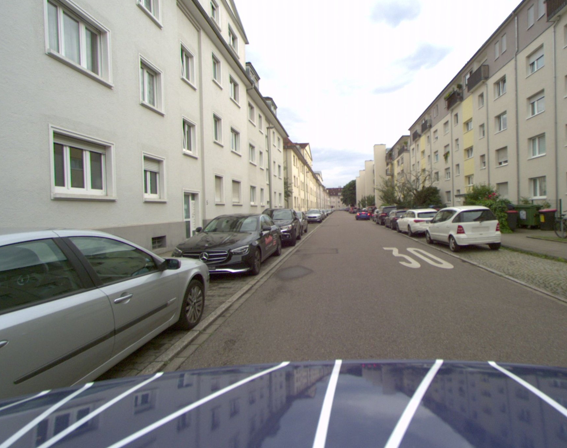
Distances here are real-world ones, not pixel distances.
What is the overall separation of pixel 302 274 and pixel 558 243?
375 inches

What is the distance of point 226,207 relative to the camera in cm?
1713

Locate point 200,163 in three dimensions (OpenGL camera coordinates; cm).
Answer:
(-362, 278, -1448)

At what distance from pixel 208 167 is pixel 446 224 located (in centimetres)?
1094

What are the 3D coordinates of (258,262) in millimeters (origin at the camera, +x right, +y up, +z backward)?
(-529, -911, -7511)

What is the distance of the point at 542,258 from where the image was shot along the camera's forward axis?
7548 mm

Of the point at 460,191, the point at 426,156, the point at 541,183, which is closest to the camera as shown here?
the point at 541,183

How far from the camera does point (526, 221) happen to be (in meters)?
13.8

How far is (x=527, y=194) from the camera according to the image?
691 inches

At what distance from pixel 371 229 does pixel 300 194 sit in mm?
28199

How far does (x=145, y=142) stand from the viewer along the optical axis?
10.5 metres

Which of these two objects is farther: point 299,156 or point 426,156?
point 299,156

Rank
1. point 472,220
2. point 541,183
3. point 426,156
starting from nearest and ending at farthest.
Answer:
point 472,220
point 541,183
point 426,156

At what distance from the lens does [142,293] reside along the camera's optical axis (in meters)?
3.47

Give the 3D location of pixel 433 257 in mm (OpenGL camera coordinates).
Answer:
(5192, -1157, -9546)

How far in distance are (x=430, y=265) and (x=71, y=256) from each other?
8.14 m

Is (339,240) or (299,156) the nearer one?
(339,240)

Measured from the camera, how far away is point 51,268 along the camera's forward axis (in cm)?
264

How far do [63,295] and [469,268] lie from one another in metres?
8.51

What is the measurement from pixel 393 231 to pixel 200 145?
531 inches

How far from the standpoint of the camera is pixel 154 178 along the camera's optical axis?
11349mm

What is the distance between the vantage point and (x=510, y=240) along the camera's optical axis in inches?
438

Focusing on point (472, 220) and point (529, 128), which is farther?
point (529, 128)
